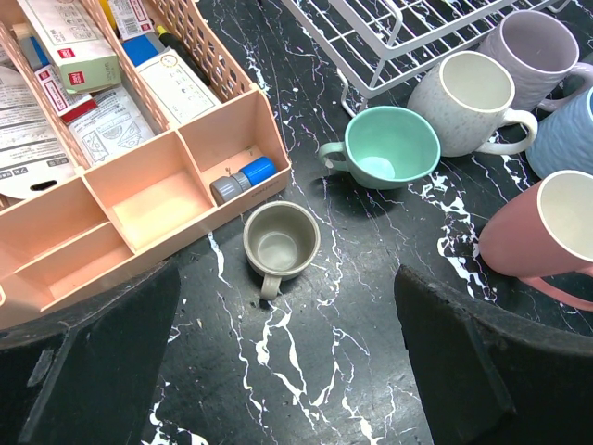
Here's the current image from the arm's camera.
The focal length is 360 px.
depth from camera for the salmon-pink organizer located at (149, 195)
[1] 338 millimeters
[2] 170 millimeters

[1] 338 millimeters

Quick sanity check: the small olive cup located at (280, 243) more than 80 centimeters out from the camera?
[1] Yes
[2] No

[2] No

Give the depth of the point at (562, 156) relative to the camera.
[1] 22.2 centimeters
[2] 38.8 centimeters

[2] 38.8 centimeters

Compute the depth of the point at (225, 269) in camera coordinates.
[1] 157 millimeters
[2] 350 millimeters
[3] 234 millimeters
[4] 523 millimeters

[2] 350 millimeters

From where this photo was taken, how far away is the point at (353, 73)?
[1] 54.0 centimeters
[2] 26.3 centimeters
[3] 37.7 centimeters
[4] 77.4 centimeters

[3] 37.7 centimeters

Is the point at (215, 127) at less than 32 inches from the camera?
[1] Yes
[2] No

[1] Yes

